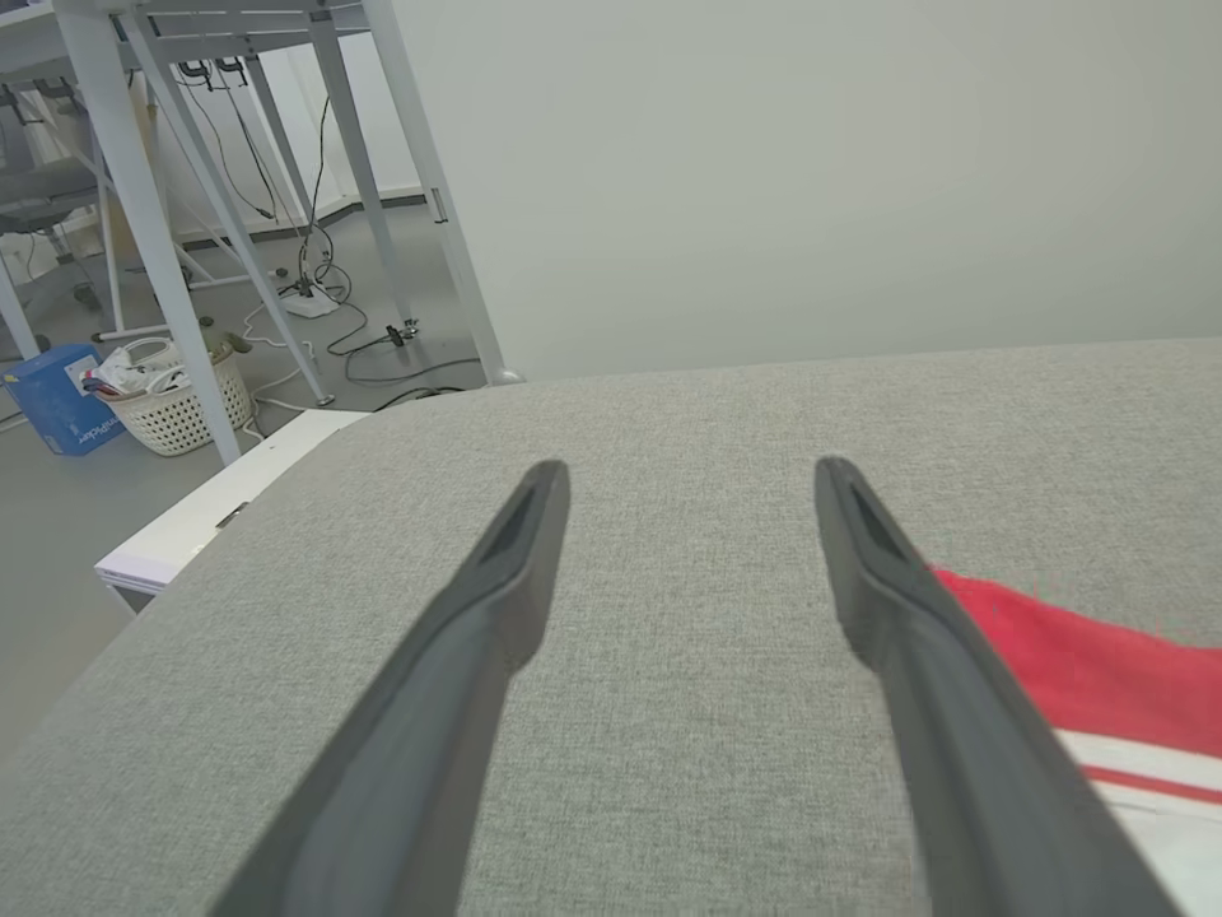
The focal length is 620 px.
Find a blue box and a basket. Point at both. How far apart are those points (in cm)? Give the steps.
Blue box: at (75, 422), depth ~ 132.2 cm
Basket: at (161, 418), depth ~ 120.4 cm
Offset in the image plane ~ 30.2 cm
Depth offset = 132.2 - 120.4 = 11.8 cm
Straight-line distance = sqrt(offset in the image plane**2 + depth offset**2) = sqrt(30.2**2 + 11.8**2) = 32.4 cm
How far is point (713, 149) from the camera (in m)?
0.560
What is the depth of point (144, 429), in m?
1.221
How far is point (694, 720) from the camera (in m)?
0.211
